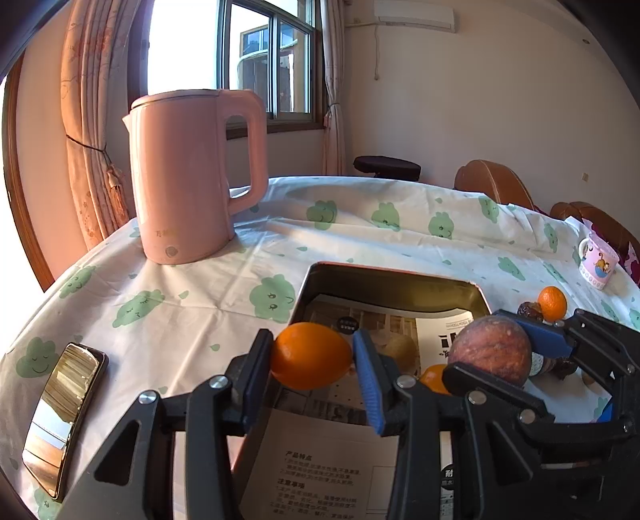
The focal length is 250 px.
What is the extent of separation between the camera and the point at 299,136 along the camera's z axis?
1724 mm

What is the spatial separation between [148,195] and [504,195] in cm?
146.9

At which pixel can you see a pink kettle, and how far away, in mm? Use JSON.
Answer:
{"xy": [188, 176], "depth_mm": 239}

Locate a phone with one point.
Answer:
[60,416]

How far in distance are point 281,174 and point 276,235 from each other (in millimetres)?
1503

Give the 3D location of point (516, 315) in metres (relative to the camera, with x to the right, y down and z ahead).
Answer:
(0.116, 0.024, 0.103)

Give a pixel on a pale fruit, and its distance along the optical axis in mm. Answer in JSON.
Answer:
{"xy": [402, 350], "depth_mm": 155}

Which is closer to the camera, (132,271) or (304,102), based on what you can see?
(132,271)

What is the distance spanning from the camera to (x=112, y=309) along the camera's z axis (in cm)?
20.3

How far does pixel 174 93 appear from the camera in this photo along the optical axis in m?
0.176

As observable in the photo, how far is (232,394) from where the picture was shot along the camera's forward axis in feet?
0.238

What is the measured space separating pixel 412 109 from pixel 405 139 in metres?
0.344

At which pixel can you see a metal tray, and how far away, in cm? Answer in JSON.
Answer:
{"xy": [394, 276], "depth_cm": 19.4}

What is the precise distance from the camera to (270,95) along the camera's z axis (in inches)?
54.84

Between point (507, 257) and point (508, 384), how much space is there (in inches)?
13.57

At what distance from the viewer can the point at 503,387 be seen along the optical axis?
0.224ft

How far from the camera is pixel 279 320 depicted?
0.207 metres

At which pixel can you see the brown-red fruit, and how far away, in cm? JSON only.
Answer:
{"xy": [494, 348], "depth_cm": 8.5}

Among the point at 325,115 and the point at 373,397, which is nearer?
the point at 373,397

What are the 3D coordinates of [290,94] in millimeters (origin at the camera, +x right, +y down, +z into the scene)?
(-188, -1477, 1616)

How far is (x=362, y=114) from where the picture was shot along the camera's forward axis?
6.739ft

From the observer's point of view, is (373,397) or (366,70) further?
(366,70)

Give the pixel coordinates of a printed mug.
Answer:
[598,260]
